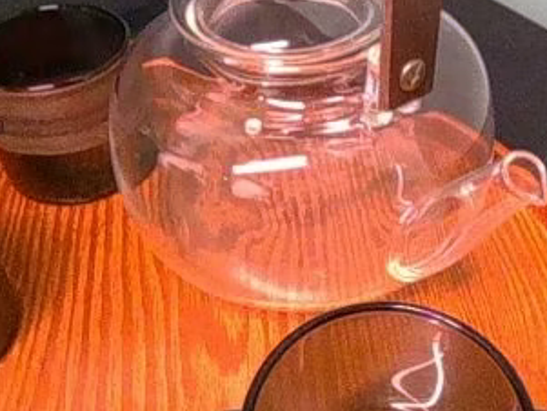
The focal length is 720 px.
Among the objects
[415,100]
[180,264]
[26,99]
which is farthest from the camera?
[26,99]

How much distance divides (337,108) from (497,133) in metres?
0.146

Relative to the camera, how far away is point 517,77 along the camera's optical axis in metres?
0.371

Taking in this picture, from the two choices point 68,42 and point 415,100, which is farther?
point 68,42

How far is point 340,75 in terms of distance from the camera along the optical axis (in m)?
0.218

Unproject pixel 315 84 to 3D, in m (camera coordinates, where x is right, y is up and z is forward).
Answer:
(0.013, 0.037, 0.220)

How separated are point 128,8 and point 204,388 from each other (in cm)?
29.6

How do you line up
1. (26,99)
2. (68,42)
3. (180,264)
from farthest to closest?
(68,42), (26,99), (180,264)

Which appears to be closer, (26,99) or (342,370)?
(342,370)

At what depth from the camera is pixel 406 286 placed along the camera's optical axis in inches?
10.40

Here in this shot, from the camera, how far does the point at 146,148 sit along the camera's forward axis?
0.811 feet

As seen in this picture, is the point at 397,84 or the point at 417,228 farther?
the point at 417,228

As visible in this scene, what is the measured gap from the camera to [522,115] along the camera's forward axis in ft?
1.132

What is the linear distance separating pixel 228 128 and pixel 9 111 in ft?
0.334

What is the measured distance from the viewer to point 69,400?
0.800ft

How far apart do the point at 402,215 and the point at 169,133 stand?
0.080 metres

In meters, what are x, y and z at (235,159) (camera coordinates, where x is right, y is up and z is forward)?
(-0.011, 0.014, 0.227)

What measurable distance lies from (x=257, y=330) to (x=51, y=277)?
86mm

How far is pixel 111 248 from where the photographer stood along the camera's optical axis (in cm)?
29.6

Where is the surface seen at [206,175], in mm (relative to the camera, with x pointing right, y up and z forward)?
(-21, 9, 233)

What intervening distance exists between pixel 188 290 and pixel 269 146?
79 mm

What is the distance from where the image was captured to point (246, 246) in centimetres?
23.6

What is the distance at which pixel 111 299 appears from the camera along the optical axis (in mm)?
275
